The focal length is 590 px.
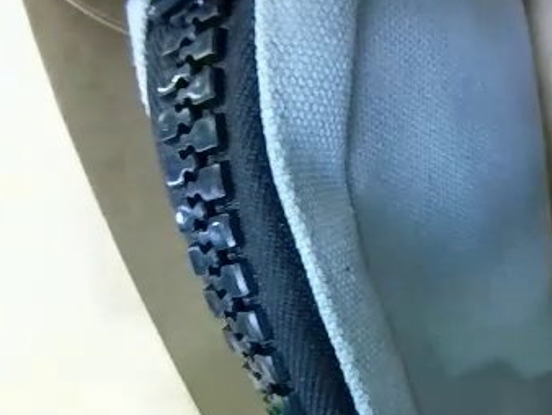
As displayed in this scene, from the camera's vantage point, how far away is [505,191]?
0.13 meters

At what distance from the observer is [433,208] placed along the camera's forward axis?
11.5cm

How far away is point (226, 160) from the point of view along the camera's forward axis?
0.10 meters

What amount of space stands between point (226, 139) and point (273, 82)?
0.47 inches

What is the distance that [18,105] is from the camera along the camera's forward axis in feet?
0.47

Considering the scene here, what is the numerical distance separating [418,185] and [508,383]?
0.06m

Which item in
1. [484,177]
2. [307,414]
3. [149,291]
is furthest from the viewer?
[149,291]

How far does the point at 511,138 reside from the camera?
0.13m

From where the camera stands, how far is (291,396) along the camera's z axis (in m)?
0.10

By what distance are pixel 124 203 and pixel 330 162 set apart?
0.08m

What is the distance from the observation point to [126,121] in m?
0.15

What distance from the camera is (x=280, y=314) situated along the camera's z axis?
0.10m

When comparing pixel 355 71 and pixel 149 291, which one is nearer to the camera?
pixel 355 71

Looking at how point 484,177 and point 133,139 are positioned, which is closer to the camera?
point 484,177

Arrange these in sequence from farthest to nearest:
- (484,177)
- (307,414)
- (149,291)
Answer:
(149,291)
(484,177)
(307,414)

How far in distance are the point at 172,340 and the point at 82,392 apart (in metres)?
0.04

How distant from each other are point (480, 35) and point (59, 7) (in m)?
0.10

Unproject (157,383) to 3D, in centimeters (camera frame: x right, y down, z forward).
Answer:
(-3.5, 4.8, 16.1)

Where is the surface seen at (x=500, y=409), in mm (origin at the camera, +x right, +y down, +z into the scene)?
(54, 48, 130)

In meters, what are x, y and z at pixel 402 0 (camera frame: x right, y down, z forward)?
(0.022, -0.039, 0.104)

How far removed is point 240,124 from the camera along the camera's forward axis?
94 mm

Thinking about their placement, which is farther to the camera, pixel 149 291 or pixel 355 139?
pixel 149 291

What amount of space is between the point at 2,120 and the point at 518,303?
0.463ft
